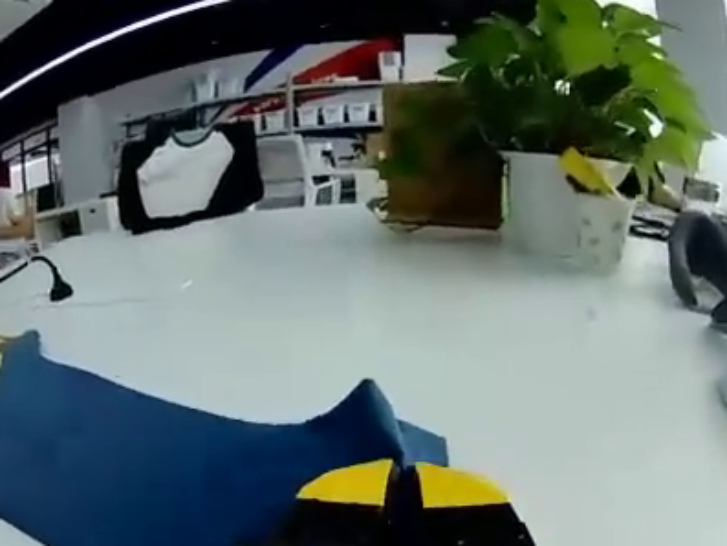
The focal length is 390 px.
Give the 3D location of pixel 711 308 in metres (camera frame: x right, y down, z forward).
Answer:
(0.318, 0.030, 0.248)

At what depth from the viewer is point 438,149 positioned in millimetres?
607

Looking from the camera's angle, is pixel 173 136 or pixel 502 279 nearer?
pixel 502 279

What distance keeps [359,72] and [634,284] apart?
5.092 meters

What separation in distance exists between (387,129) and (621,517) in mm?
666

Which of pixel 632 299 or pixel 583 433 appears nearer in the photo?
pixel 583 433

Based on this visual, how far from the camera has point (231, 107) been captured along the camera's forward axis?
4.842 metres

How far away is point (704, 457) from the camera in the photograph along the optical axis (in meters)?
0.116

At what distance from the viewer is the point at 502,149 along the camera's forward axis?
457 millimetres

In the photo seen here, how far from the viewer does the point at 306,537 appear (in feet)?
0.211

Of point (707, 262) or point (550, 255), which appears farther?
point (550, 255)

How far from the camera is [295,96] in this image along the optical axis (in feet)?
15.445

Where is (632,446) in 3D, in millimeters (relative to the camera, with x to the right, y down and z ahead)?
(129, 84, 140)

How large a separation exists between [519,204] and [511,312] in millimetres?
225

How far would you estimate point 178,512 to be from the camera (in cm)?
12.8

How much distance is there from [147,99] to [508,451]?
641.1 centimetres

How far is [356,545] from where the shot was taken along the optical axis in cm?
6.2
